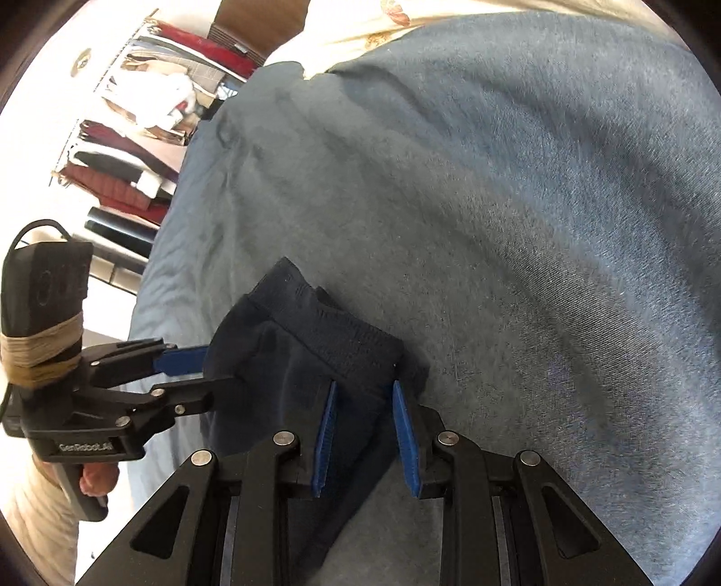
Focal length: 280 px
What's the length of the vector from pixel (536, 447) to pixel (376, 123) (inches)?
6.8
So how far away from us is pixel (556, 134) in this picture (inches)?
2.5
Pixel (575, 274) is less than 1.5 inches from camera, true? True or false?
false
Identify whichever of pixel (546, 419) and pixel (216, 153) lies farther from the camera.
pixel (216, 153)
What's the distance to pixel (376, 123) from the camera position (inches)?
5.3
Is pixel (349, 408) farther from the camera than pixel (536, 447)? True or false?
true
